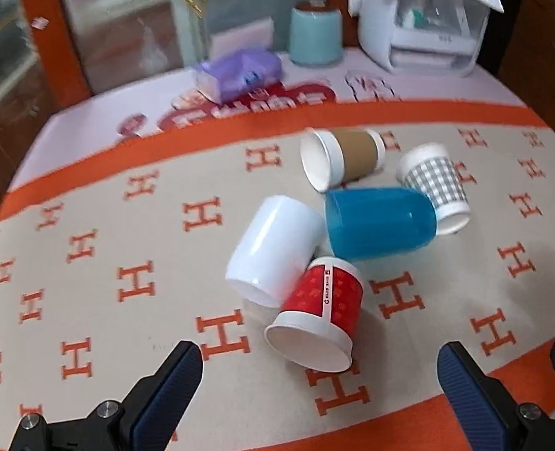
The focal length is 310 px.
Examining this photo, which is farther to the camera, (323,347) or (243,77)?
(243,77)

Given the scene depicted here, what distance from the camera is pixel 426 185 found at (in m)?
0.304

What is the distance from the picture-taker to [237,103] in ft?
1.686

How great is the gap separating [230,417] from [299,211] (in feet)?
0.636

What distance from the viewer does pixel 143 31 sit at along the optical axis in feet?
1.873

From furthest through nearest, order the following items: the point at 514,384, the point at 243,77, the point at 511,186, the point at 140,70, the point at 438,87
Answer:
the point at 140,70 > the point at 438,87 > the point at 243,77 > the point at 511,186 > the point at 514,384

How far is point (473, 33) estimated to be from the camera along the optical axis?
486 mm

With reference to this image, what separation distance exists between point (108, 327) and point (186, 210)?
0.164m

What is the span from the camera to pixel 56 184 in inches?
17.15

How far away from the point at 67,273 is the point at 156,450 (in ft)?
1.141

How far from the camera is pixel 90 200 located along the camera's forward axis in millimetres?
400

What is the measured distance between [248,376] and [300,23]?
1.967ft

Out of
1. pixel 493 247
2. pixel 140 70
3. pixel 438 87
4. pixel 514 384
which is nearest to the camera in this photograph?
pixel 514 384

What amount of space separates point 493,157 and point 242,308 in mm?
439

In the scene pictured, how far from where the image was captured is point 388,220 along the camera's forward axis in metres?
0.277

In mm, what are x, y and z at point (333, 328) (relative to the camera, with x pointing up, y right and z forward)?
(-72, 39, 208)

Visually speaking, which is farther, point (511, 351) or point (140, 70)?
point (140, 70)

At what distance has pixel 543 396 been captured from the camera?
0.637 ft

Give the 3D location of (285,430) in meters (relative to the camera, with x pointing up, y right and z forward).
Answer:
(-0.168, 0.002, 0.218)

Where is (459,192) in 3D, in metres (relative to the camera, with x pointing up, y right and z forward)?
(0.040, 0.190, 0.289)

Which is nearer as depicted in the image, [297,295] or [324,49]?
[297,295]

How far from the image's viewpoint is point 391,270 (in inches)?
11.87

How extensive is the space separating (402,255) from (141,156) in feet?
1.298
